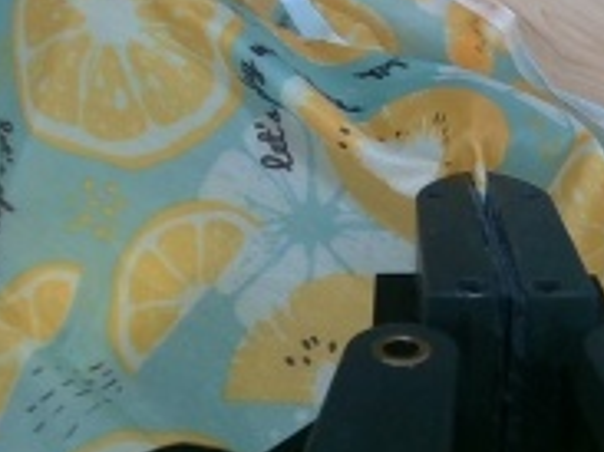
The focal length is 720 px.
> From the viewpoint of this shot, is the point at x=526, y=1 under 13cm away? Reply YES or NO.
NO
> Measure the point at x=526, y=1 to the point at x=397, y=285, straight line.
About 237mm apart.
